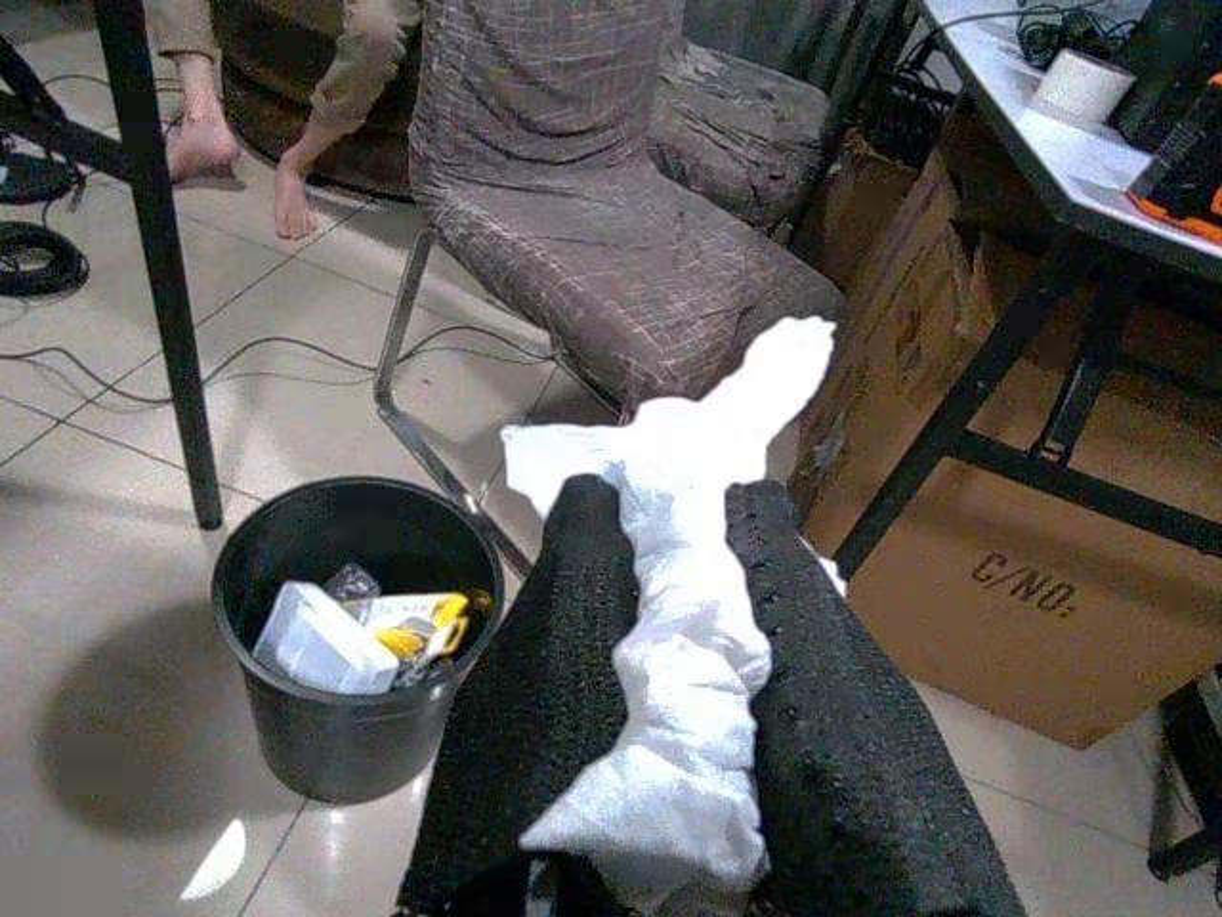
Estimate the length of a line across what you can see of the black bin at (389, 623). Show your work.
True size ~ 22.9 cm
Endpoints: (245, 674), (501, 585)
Size in pixels = sqrt((501 - 245)**2 + (674 - 585)**2) = 271 px
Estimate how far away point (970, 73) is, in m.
0.819
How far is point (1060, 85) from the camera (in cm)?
76.8
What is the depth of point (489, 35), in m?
0.861
